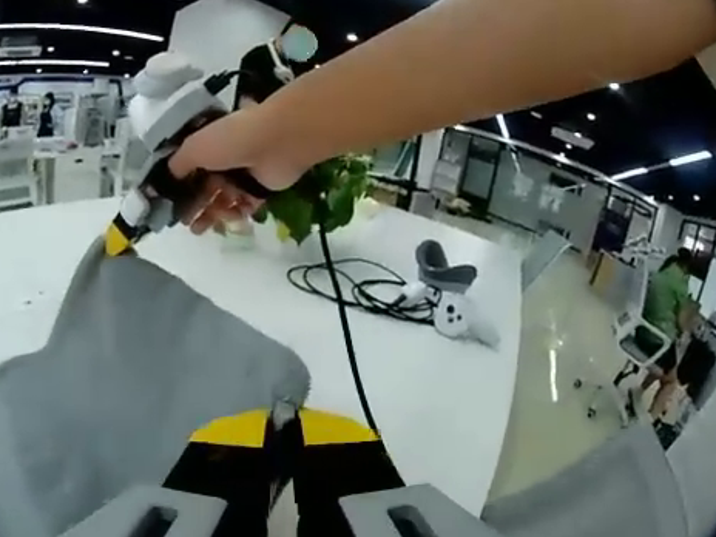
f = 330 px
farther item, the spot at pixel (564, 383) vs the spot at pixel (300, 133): the spot at pixel (564, 383)
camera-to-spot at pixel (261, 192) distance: 26 centimetres
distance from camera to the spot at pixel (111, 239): 24 centimetres
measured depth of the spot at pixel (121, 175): 202 centimetres
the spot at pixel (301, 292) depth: 59 centimetres
